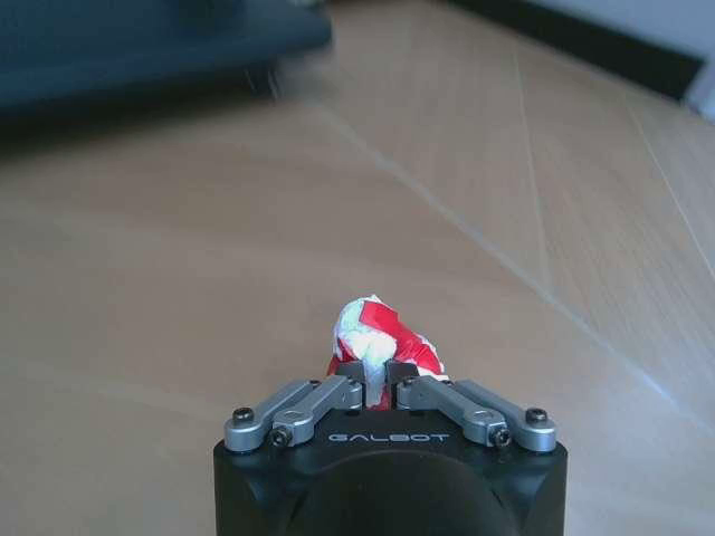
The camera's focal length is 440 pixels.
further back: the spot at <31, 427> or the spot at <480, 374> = the spot at <480, 374>
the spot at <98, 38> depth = 16 inches
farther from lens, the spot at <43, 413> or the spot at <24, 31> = the spot at <24, 31>
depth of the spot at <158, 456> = 8 inches
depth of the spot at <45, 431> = 8 inches
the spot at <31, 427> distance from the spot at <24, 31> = 15 inches
